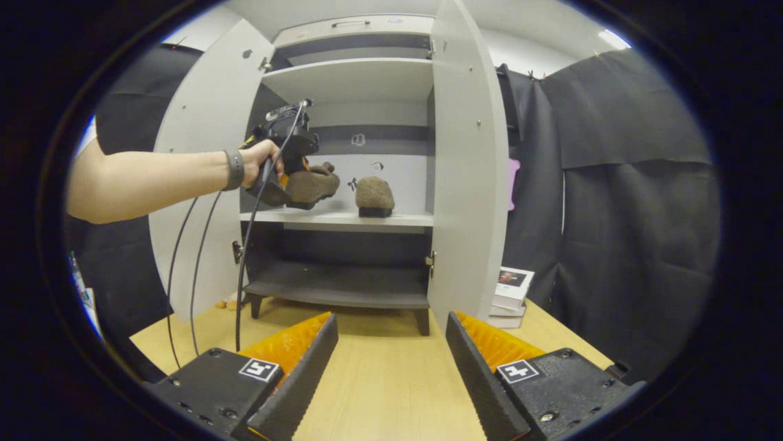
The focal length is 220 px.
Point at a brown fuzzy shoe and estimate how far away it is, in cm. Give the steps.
Pixel: (373, 199)
Edges: (355, 196), (392, 196)
Size in pixels = 392 − 355 = 37 px
True size ≈ 7.1 cm
Depth = focal length × true size ÷ size in pixels = 220 × 7.1 ÷ 37 = 42.2 cm
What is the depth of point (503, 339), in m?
0.098
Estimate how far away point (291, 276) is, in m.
0.554
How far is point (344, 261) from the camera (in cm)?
71.9
